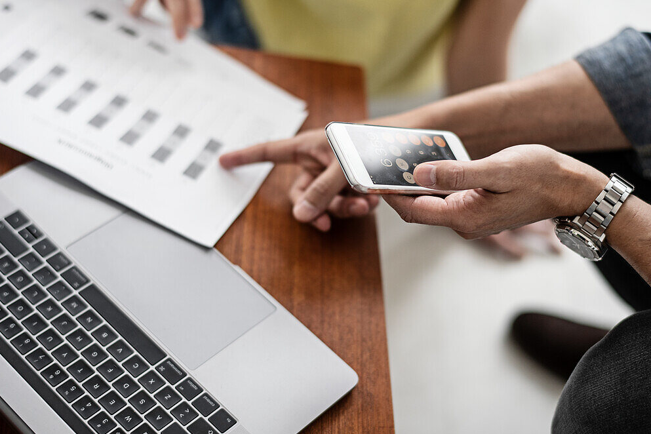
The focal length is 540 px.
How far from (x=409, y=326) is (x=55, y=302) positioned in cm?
74

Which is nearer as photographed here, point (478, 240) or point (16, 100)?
point (16, 100)

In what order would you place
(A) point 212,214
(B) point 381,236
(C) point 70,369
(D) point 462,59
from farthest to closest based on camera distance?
1. (B) point 381,236
2. (D) point 462,59
3. (A) point 212,214
4. (C) point 70,369

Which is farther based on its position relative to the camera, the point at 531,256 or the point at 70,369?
the point at 531,256

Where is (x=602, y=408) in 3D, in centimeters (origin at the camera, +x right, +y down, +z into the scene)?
(20, 14, 39)

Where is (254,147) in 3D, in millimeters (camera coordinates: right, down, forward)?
(-73, -72, 551)

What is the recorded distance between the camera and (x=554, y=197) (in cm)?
44

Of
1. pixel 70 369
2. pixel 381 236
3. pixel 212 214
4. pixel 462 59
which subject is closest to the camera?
pixel 70 369

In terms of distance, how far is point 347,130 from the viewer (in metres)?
0.43

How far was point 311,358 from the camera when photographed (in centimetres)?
45

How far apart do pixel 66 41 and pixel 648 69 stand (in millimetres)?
626

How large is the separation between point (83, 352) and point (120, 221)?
131 millimetres

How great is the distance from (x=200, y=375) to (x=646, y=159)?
1.69ft

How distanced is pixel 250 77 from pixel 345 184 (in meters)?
0.20

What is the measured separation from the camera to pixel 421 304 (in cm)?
108

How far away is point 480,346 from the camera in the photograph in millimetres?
1032

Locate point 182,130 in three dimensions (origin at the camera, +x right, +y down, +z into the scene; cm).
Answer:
(-15, -9, 57)

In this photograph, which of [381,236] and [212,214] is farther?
[381,236]

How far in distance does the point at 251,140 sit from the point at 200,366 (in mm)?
260

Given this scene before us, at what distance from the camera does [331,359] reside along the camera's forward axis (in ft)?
1.48

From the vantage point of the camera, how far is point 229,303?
465 mm

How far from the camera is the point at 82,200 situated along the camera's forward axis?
0.50 m

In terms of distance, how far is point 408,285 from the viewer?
3.62 feet
